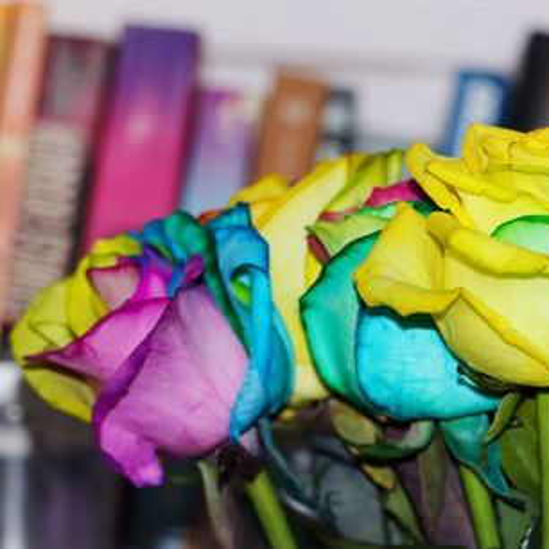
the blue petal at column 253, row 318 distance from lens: 45.6 centimetres
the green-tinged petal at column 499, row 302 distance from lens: 42.8 centimetres
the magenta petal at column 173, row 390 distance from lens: 45.6 centimetres
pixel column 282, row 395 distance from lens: 47.0 centimetres
